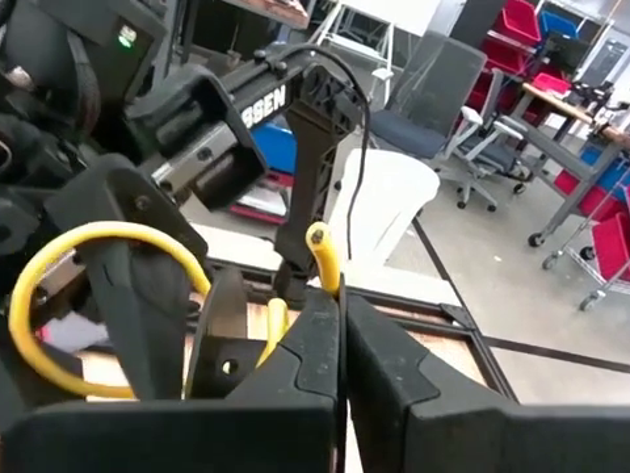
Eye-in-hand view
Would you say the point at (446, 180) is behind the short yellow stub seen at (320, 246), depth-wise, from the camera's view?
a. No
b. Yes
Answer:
b
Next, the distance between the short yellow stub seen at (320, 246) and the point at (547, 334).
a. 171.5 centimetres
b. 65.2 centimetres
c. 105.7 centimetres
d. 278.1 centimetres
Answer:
d
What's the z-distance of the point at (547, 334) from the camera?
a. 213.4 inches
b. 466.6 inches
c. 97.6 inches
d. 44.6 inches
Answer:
c
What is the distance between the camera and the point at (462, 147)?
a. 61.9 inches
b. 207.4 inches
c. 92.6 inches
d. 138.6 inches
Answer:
d
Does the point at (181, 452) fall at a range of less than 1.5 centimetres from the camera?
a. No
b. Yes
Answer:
a
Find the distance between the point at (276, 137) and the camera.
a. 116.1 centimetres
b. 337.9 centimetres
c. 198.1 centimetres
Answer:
c
